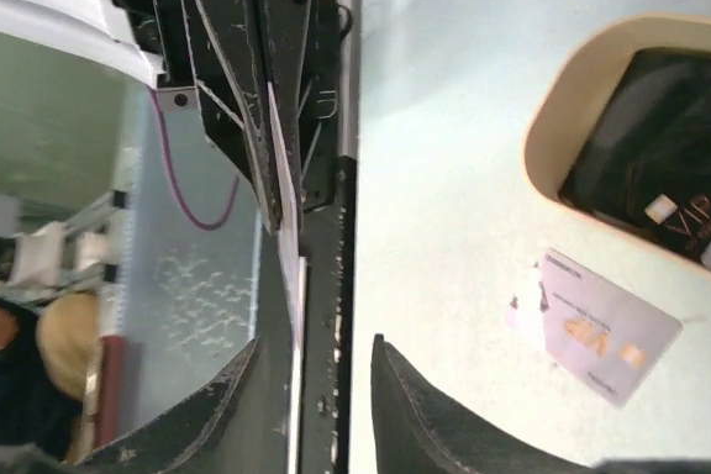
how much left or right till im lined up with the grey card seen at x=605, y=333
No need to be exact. 156 mm to the right
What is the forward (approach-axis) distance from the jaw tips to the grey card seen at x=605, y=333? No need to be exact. around 83 mm
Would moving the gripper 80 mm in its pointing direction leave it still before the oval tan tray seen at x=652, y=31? yes
